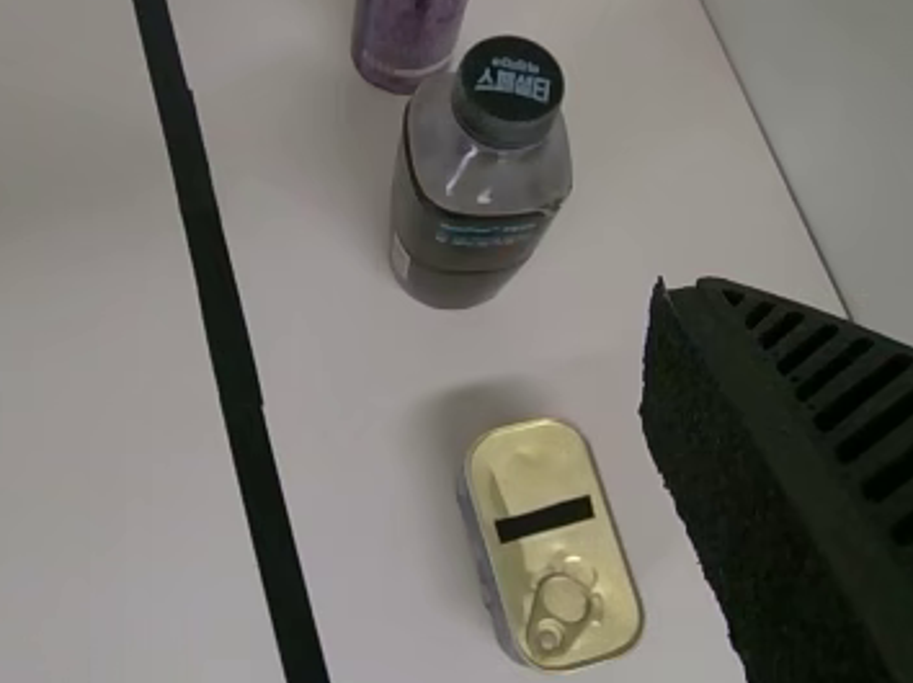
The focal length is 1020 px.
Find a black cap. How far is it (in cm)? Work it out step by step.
Pixel: (509, 81)
Opposite edges: (491, 146), (523, 40)
Apparent span = √((523 - 491)² + (146 - 40)²) = 111 px
Real span ≈ 4.1 cm
Distance = focal length · real span / apparent span = 1020 · 4.1 / 111 = 37.7 cm
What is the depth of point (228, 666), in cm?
43.3
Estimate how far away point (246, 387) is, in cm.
48.3
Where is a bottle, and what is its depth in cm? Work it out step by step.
Pixel: (481, 184)
Opposite edges: (396, 169), (571, 176)
Apparent span = √((571 - 396)² + (176 - 169)²) = 175 px
Real span ≈ 7.0 cm
Distance = focal length · real span / apparent span = 1020 · 7.0 / 175 = 40.8 cm
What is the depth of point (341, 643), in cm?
44.0
